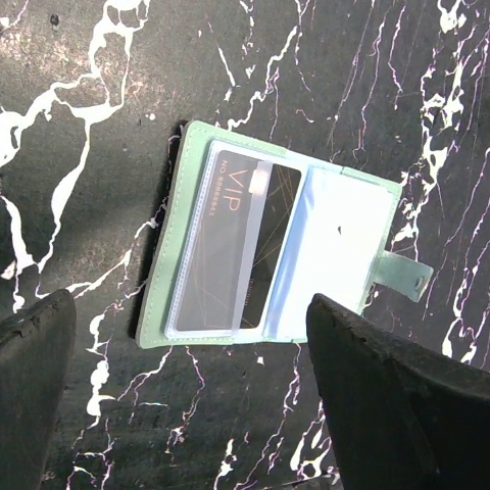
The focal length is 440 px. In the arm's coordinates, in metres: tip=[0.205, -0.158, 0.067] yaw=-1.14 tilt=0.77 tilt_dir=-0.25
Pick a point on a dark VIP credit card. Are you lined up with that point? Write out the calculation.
Dark VIP credit card: pixel (208, 300)
Going straight down, the gripper lands at: (126, 257)
Gap right in the image ≈ 0.037 m
Gap up in the image ≈ -0.025 m
Image right, in the arm's axes = (cos(yaw), sin(yaw)) = (cos(-1.14), sin(-1.14)) = (0.418, -0.909)
Image up, in the arm's axes = (-sin(yaw), cos(yaw)) = (0.909, 0.418)
Move = gap right × image right + gap up × image up = 0.037 × (0.418, -0.909) + (-0.025) × (0.909, 0.418) = (-0.007, -0.044) m
Target = tip + move = (0.205, -0.158) + (-0.007, -0.044) = (0.198, -0.202) m
Distance to move = √((-0.007)² + (-0.044)²) = 0.045 m
Lined up (within 0.02 m)? 0.045 ≥ 0.02, so no
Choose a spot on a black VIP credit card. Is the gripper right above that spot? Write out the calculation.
Black VIP credit card: pixel (281, 198)
Going straight down, the gripper lands at: (126, 257)
Gap right in the image ≈ 0.078 m
Gap up in the image ≈ 0.020 m
Image right, in the arm's axes = (cos(yaw), sin(yaw)) = (cos(-1.14), sin(-1.14)) = (0.418, -0.909)
Image up, in the arm's axes = (-sin(yaw), cos(yaw)) = (0.909, 0.418)
Move = gap right × image right + gap up × image up = 0.078 × (0.418, -0.909) + 0.020 × (0.909, 0.418) = (0.051, -0.063) m
Target = tip + move = (0.205, -0.158) + (0.051, -0.063) = (0.256, -0.221) m
Distance to move = √(0.051² + (-0.063)²) = 0.081 m
Lined up (within 0.02 m)? 0.081 ≥ 0.02, so no
